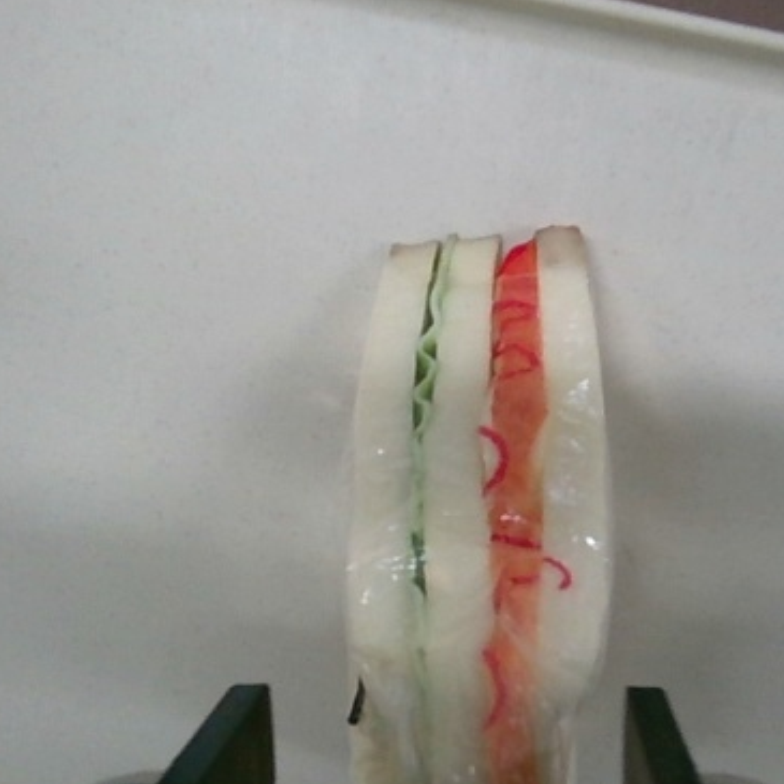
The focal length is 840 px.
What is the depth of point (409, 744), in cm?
14.3
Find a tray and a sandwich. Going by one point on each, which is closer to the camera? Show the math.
Tray: at (82, 355), depth ≈ 21.1 cm
Sandwich: at (480, 568), depth ≈ 15.1 cm
Comparison: 15.1 < 21.1
Closer to the camera: sandwich
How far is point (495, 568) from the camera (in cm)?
15.1
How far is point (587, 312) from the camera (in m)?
0.18
